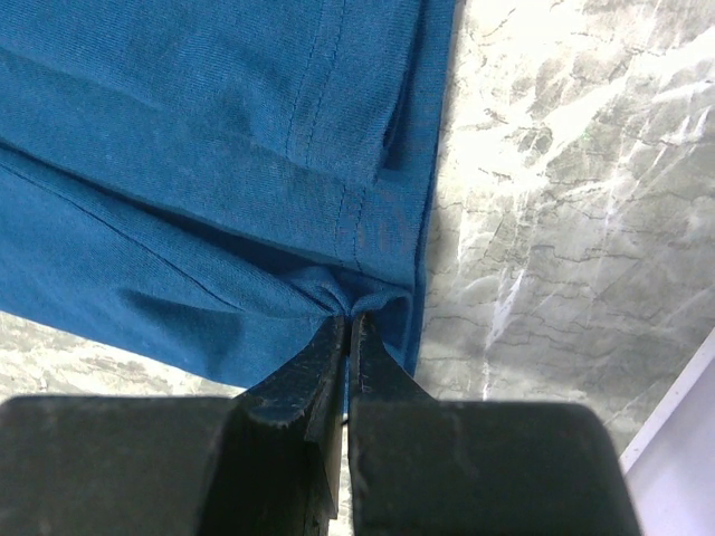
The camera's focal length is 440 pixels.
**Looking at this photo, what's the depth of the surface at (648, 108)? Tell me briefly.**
Estimated at 10.9 cm.

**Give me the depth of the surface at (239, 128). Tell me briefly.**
I'd estimate 13.7 cm.

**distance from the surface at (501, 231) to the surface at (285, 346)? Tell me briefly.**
9.1 cm

